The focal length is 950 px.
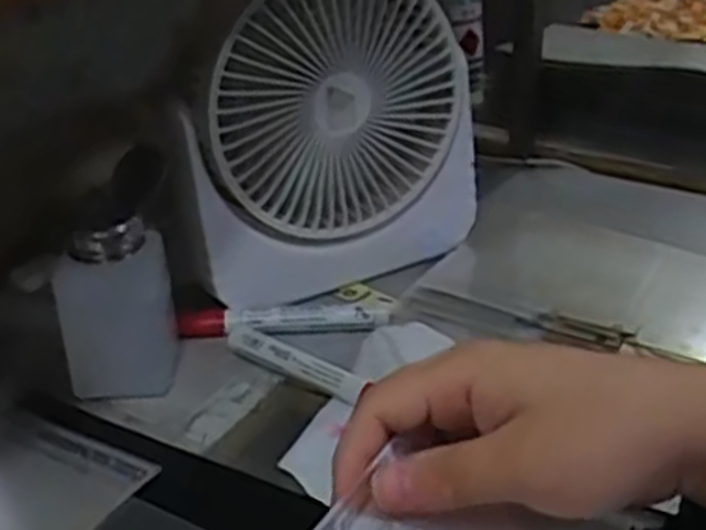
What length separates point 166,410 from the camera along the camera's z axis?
530mm

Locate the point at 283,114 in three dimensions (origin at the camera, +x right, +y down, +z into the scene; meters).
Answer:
(-0.040, -0.086, 0.546)

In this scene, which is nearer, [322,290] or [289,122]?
[289,122]

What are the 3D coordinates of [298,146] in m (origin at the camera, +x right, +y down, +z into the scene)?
(-0.033, -0.071, 0.573)

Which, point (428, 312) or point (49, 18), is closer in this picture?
point (49, 18)

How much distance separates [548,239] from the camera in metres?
0.660

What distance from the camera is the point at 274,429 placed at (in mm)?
505

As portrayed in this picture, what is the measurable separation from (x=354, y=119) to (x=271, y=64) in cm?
6.5

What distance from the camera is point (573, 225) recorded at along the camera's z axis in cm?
68.0

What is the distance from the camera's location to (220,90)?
1.725 ft

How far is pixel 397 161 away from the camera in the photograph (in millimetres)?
603

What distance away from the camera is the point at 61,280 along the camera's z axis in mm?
503

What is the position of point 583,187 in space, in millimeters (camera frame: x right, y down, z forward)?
(184, -62, 752)

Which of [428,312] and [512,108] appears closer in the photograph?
[428,312]

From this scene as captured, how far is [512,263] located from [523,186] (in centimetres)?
14.5

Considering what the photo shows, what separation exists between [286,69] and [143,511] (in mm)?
250

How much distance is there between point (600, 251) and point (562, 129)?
224mm

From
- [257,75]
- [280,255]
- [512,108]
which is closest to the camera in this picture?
[257,75]

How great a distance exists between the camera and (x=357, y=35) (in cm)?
55.7

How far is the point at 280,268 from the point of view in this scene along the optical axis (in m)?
0.594

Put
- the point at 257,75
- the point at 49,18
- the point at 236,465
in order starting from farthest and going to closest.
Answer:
the point at 257,75 > the point at 236,465 > the point at 49,18

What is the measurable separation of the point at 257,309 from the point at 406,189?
0.408 ft

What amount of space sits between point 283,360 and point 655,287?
239 mm
